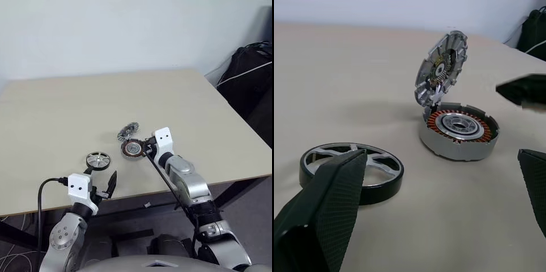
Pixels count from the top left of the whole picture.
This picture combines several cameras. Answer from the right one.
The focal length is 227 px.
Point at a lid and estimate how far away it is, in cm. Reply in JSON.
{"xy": [441, 68], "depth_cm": 25.9}
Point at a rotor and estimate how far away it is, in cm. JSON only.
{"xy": [381, 193], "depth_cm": 17.1}
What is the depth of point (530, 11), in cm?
105.9
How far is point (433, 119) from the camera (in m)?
0.276
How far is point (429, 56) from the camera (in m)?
0.219
